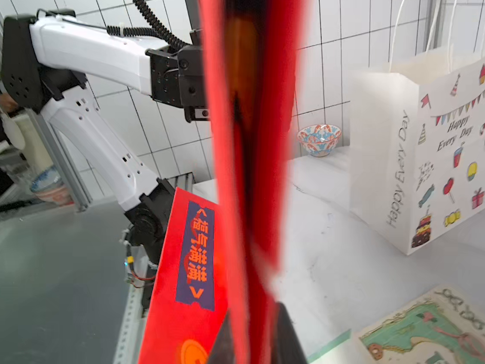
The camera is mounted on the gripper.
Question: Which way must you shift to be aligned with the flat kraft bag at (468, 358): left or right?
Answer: Right

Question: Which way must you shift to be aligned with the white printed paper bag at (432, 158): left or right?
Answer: Right

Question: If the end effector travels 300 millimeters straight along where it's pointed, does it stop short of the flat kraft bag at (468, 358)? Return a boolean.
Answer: False

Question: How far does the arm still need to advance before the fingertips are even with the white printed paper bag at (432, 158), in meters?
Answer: About 0.320 meters

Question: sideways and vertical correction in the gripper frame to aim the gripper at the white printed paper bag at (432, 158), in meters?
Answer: Right 0.262 meters, then down 0.105 meters

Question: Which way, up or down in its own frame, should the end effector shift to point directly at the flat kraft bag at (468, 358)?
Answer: Down

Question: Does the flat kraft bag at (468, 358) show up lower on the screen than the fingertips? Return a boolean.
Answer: True

